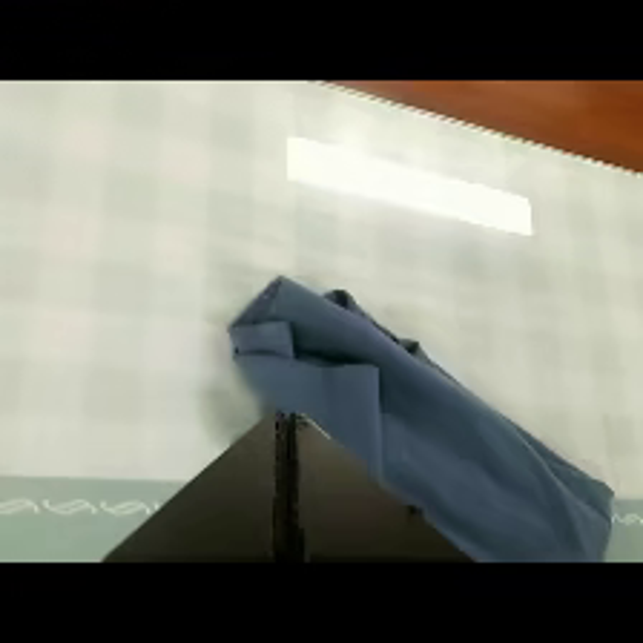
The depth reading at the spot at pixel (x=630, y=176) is 763 millimetres.
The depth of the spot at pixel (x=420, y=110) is 664 millimetres.
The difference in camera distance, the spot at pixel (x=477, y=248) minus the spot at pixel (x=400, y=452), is 110 millimetres.
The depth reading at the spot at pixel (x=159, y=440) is 466 millimetres.
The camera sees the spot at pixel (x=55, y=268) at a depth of 474 millimetres.
